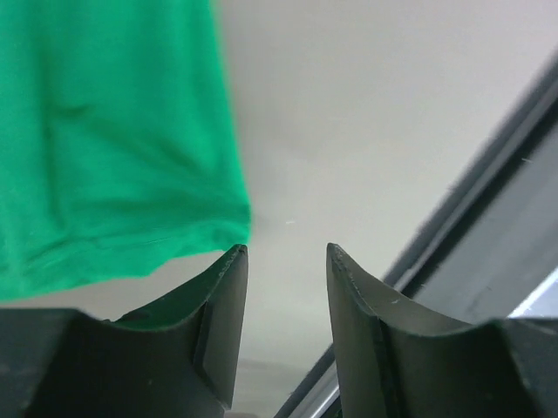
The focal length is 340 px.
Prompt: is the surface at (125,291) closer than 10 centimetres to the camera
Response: no

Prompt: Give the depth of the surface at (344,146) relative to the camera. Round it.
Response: The surface at (344,146) appears at a camera distance of 19 centimetres.

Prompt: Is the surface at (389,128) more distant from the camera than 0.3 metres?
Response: no

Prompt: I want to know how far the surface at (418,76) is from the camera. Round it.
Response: In this image, the depth of the surface at (418,76) is roughly 18 centimetres.

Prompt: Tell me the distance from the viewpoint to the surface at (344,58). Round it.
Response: The surface at (344,58) appears at a camera distance of 16 centimetres.

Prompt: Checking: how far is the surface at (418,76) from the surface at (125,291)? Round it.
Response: The direct distance between the surface at (418,76) and the surface at (125,291) works out to 20 centimetres.

